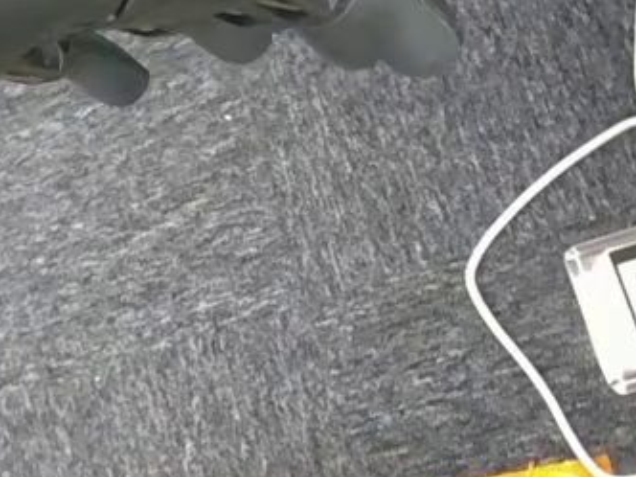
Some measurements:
Not the pixel distance, the real one: how far is pixel (207, 163) from pixel (267, 234)?
=> roughly 0.087 meters
Is pixel (221, 311) nearer than 0.4 meters to the camera or not?
=> No
Let me know the depth of pixel (267, 234).
=> Estimated at 0.717 meters.
Where along the depth axis is pixel (384, 476), counting from the camera?
=> Around 0.658 meters.
How distant is pixel (558, 159) from pixel (623, 204)?
=> The distance is about 0.062 meters.
